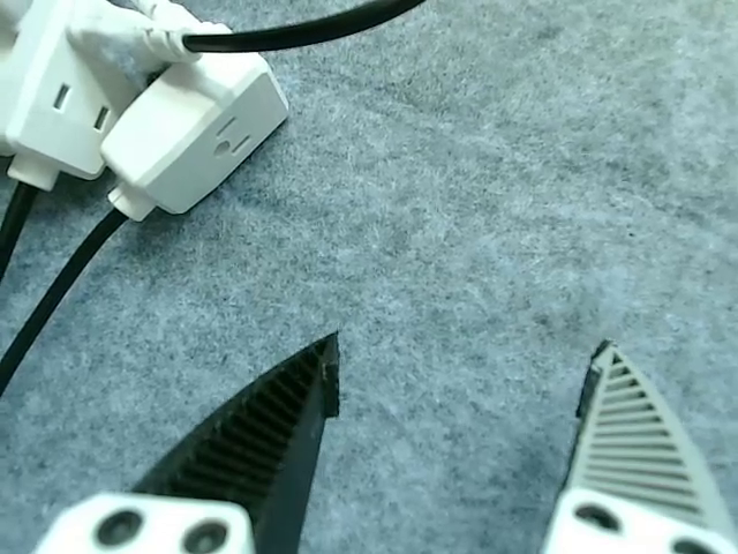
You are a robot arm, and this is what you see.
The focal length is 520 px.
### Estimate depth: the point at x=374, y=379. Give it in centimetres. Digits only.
14.2

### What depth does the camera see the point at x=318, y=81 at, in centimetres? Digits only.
16.3

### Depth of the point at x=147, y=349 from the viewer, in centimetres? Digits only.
15.0

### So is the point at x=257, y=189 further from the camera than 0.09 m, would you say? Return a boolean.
true

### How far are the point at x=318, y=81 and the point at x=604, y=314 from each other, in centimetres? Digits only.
10.8

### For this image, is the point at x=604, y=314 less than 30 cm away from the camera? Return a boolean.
true

